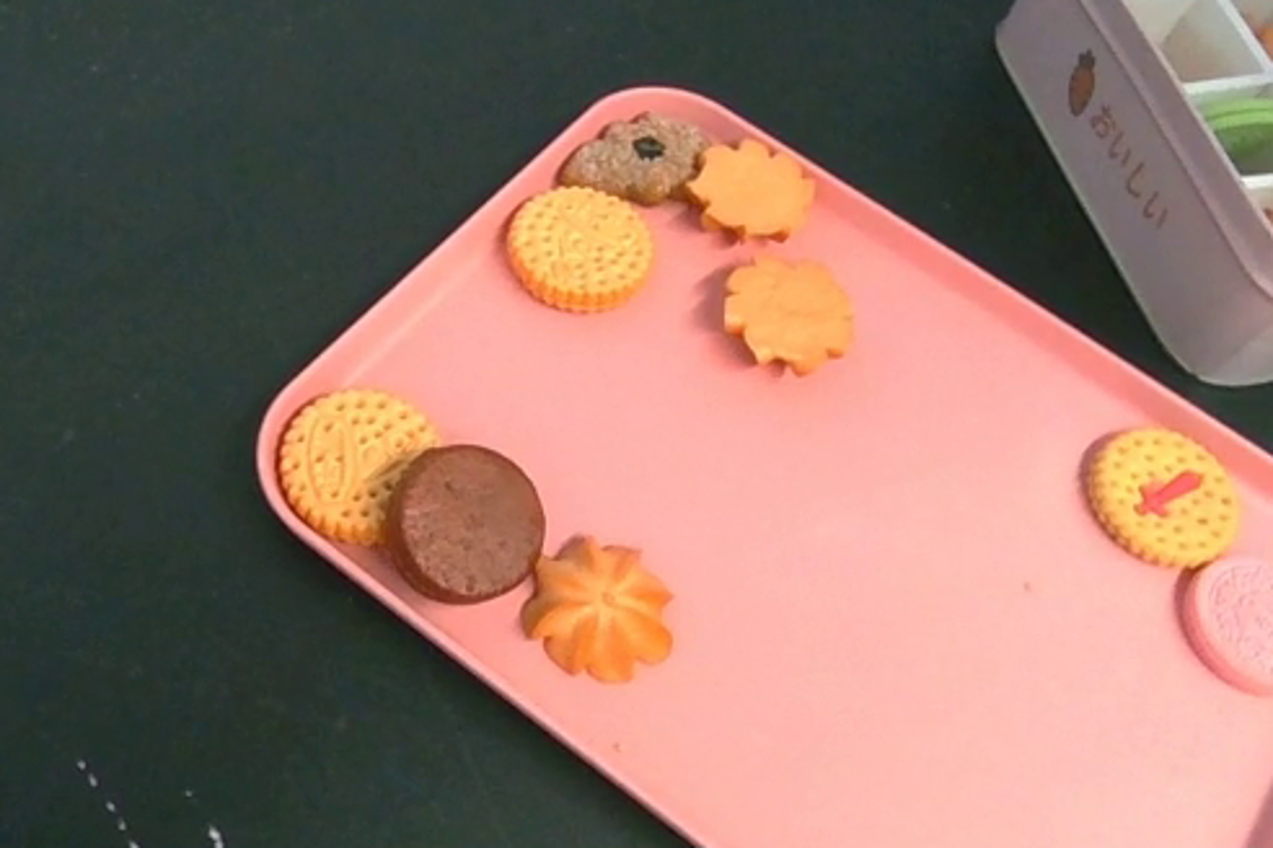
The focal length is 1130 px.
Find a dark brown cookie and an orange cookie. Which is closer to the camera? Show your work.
Dark brown cookie: at (464, 515), depth ~ 30.7 cm
Orange cookie: at (746, 187), depth ~ 38.1 cm
Compare the depths: 30.7 < 38.1
Answer: dark brown cookie
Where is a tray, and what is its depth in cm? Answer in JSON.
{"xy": [937, 735], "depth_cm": 32.0}
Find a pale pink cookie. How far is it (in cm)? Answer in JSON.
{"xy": [1258, 632], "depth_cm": 33.7}
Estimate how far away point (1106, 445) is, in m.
0.361
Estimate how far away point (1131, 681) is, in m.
0.333
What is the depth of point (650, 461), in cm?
34.8
